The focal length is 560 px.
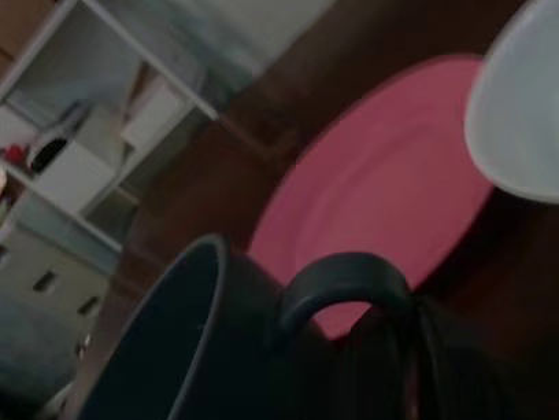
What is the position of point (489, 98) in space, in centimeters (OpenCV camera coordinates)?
(9.3, -5.0, 24.1)

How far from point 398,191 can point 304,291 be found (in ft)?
0.778

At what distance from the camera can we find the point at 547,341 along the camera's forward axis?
195mm

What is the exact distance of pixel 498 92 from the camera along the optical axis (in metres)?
0.242

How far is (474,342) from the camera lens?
0.084 meters

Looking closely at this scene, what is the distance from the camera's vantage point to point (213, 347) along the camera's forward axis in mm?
93

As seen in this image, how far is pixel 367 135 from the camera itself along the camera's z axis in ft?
1.313

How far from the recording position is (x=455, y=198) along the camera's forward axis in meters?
0.268

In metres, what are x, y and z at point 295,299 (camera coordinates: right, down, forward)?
(0.003, 0.016, 0.101)

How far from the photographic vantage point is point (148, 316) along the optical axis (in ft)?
0.556

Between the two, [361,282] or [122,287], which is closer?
[361,282]

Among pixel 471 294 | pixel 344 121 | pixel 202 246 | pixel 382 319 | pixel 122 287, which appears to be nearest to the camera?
pixel 382 319

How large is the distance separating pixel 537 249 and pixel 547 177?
0.104 ft

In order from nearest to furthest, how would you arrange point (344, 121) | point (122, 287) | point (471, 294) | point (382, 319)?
point (382, 319) < point (471, 294) < point (344, 121) < point (122, 287)

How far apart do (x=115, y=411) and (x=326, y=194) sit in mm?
259

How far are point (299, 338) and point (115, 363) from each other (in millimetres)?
87

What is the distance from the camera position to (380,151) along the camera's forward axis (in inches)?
15.00

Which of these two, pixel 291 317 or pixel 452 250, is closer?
pixel 291 317

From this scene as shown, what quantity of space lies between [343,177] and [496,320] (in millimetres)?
198

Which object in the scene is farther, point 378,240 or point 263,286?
point 378,240

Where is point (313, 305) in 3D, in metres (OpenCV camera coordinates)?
(0.006, 0.017, 0.099)

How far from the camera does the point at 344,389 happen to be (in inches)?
3.01

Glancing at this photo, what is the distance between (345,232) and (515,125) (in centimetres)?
13.6
